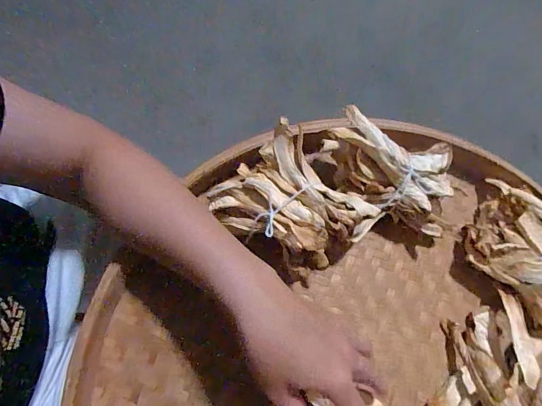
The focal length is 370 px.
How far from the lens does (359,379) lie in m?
0.307

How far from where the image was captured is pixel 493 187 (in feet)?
1.517

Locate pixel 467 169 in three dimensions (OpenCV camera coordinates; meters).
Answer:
(0.245, -0.041, 0.462)

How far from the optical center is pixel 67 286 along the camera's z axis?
42.4 cm

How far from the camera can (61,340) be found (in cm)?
42.2

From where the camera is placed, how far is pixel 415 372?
0.384 metres

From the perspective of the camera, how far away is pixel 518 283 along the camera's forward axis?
0.390 meters

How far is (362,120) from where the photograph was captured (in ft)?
1.267

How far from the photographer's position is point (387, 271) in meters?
0.419

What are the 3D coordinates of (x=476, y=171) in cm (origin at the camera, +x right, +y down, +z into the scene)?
(25.5, -3.9, 46.1)

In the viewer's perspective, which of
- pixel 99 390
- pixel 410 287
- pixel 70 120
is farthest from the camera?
pixel 410 287

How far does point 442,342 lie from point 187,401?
272 millimetres

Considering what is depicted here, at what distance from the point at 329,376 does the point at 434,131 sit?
0.314 metres

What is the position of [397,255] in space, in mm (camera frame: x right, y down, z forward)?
(145, 61, 425)

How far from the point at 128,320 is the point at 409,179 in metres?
0.325

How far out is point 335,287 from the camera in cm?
40.5

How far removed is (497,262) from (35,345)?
1.748 ft

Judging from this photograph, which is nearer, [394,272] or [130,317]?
[130,317]

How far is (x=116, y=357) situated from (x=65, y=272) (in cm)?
11.8

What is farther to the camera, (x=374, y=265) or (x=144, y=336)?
(x=374, y=265)

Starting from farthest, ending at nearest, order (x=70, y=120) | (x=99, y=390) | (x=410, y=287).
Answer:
(x=410, y=287)
(x=99, y=390)
(x=70, y=120)

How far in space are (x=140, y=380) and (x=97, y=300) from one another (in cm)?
9.1

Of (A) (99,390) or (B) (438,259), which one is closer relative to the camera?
(A) (99,390)
